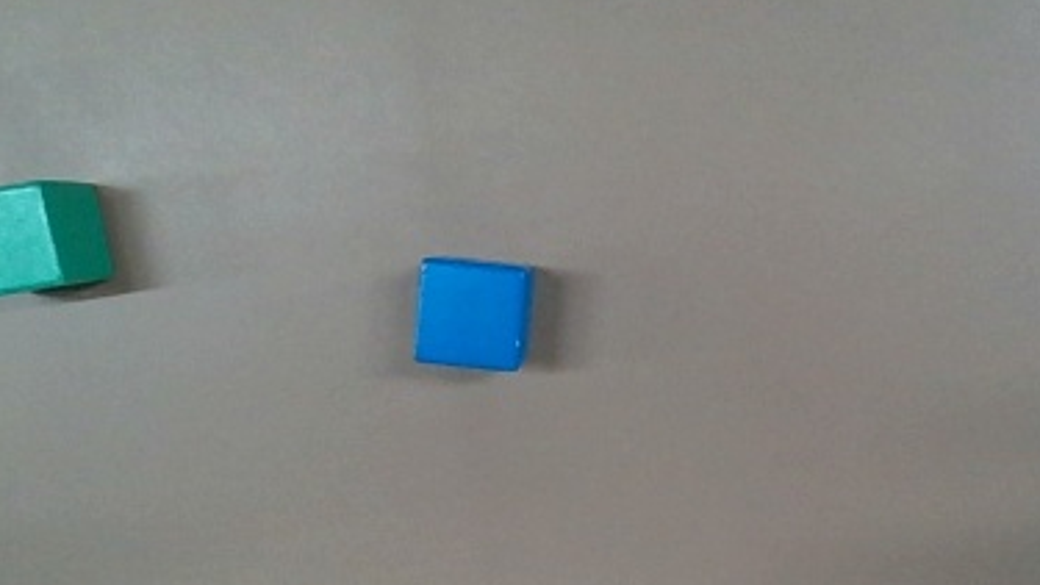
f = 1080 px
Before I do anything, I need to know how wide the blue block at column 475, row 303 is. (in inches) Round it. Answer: Close to 2 inches.
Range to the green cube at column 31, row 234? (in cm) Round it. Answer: It's 50 centimeters away.
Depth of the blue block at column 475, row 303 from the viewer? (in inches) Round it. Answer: I'd estimate 20 inches.
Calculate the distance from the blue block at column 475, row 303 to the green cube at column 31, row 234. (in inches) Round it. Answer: Estimated: 8 inches.
